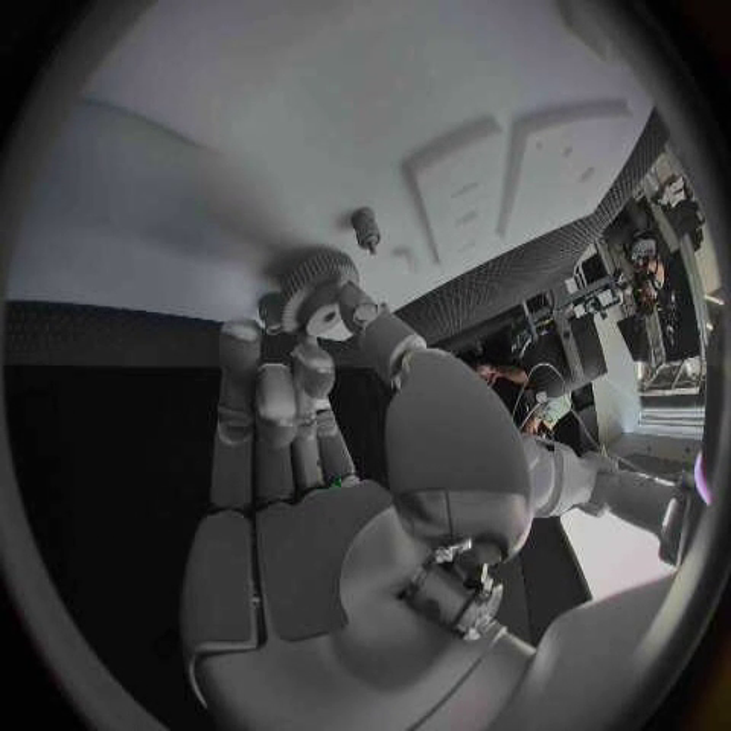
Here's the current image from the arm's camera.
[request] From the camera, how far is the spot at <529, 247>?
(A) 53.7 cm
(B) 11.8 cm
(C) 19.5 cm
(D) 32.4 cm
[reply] C
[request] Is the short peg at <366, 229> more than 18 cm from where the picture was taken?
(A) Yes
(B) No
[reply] B
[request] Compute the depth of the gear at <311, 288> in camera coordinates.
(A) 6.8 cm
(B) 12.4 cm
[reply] B
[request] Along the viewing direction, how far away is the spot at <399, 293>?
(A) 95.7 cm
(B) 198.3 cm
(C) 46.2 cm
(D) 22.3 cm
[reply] D
